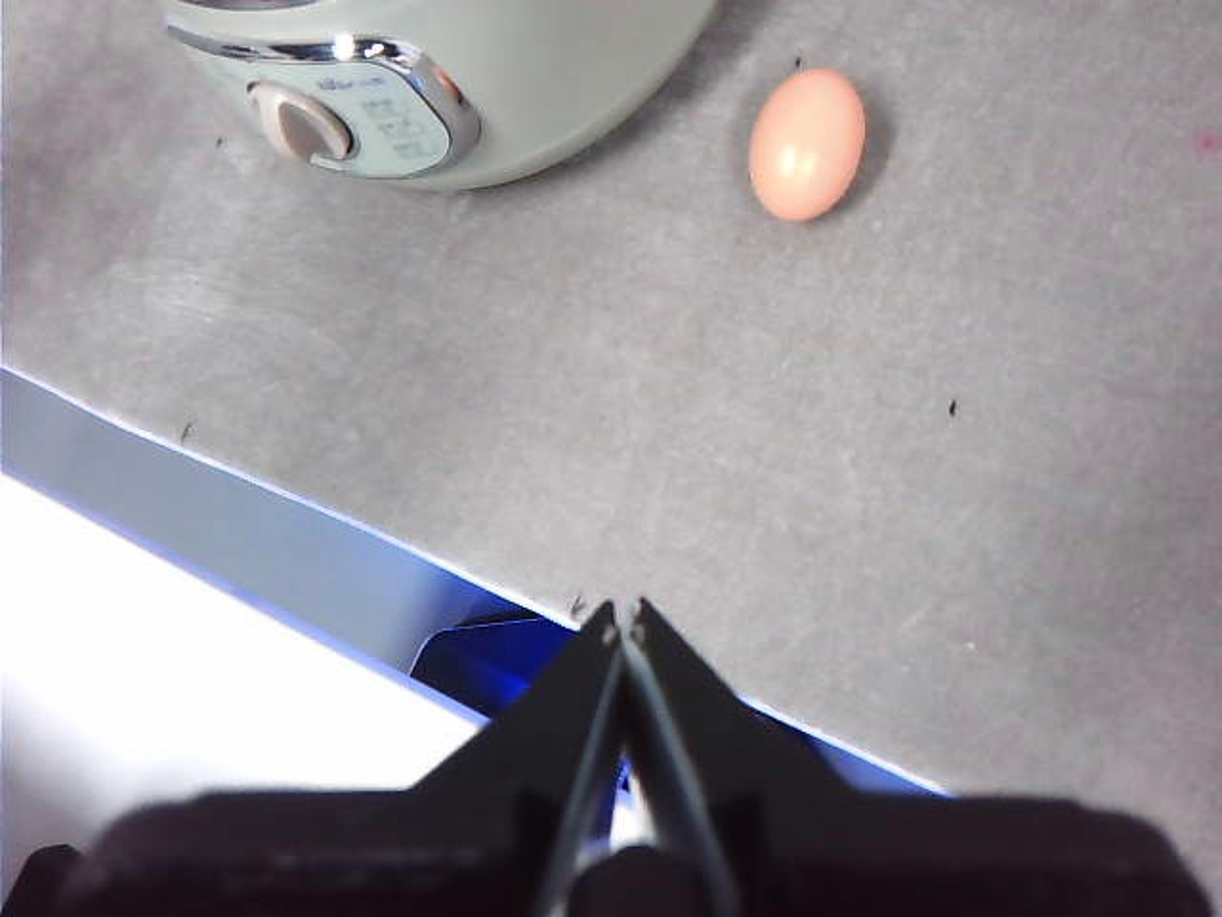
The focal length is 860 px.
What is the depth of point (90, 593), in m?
0.41
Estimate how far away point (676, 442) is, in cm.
34.9
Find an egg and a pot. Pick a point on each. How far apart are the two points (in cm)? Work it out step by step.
Egg: pixel (806, 144), depth ≈ 32.1 cm
Pot: pixel (461, 86), depth ≈ 31.1 cm
Offset in the image plane ≈ 12.8 cm
Depth offset = 32.1 − 31.1 = 1.0 cm
Distance = √(offset in the image plane² + depth offset²) = √(12.8² + 1.0²) = 12.8 cm
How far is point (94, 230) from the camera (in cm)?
46.8
